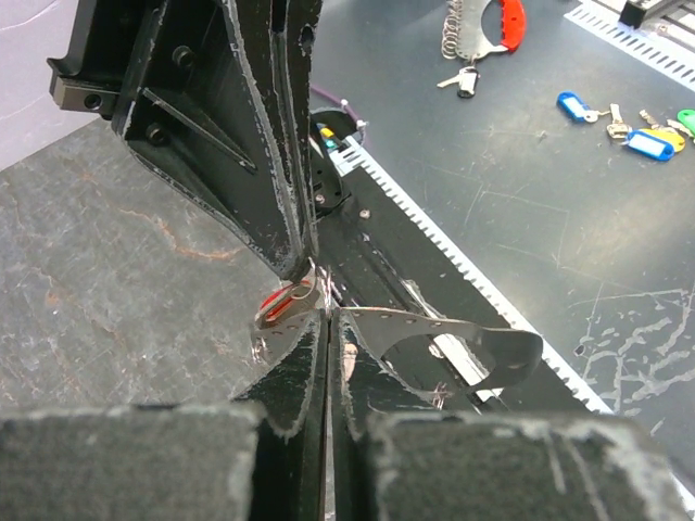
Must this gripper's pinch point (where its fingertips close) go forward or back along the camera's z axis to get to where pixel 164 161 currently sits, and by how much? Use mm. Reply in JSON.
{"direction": "forward", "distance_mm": 20}

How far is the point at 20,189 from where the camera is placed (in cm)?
62.2

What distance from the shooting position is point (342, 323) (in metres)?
0.135

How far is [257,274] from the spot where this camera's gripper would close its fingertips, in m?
0.363

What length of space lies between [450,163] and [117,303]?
40.1 centimetres

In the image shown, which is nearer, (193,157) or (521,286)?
(193,157)

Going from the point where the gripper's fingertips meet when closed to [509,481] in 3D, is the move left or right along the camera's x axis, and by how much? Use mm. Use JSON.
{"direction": "right", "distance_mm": 16}

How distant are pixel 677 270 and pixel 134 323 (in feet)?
1.759

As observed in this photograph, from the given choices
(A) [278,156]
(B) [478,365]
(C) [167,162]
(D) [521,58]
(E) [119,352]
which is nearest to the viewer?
(A) [278,156]

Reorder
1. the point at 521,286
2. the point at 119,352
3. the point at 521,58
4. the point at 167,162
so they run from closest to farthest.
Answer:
the point at 167,162
the point at 521,286
the point at 119,352
the point at 521,58

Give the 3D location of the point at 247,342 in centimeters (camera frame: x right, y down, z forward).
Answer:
(-10.0, 8.1, 46.4)

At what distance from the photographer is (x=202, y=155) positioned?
0.548ft

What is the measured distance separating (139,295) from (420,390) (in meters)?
0.317

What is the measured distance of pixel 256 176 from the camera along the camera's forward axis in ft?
0.508

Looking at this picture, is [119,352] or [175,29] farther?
[119,352]

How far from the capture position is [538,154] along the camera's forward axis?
522 millimetres

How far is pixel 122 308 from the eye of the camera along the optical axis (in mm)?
505

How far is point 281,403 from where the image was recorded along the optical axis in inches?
3.18

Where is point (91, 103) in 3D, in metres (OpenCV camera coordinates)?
(-0.090, -0.055, 0.162)

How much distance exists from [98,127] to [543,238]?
608mm

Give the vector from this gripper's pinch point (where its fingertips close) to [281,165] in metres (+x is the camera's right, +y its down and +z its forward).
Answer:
(-0.015, -0.049, -0.001)

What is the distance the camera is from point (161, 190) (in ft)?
1.909

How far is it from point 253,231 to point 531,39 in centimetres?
59.8

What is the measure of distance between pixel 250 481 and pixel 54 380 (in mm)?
540

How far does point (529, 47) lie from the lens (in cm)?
60.8

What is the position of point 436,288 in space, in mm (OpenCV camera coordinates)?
(86, 27, 460)
